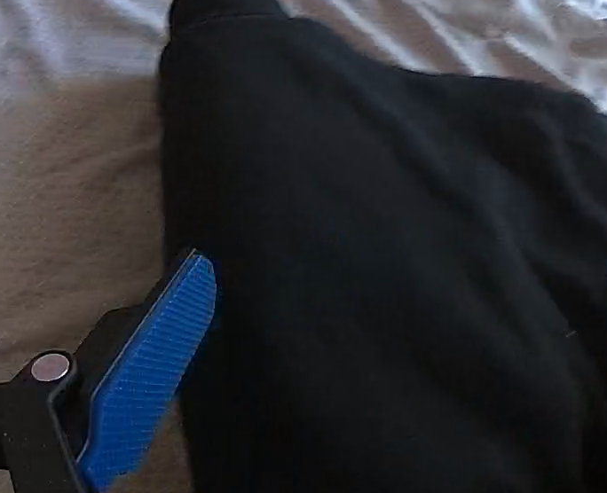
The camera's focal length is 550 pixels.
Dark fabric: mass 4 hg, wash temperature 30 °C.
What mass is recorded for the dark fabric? 4 hg
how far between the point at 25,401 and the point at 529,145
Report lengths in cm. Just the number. 18.6
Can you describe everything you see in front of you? A black piece of clothing or fabric fills most of the view, lying on a wrinkled, pale cloth that looks brownish in the shade. At the lower left is a gripper finger with a ribbed blue pad and a dark mount with a round metal pin or bolt. The top of the view is lit more brightly than the rest.
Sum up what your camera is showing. A gripper finger with a blue ribbed pad is next to a black piece of fabric spread on a wrinkled cloth.
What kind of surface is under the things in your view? It is a wrinkled, pale cloth, like a sheet.
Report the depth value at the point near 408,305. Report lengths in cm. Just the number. 14.5
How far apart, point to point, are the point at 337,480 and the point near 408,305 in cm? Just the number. 5.1
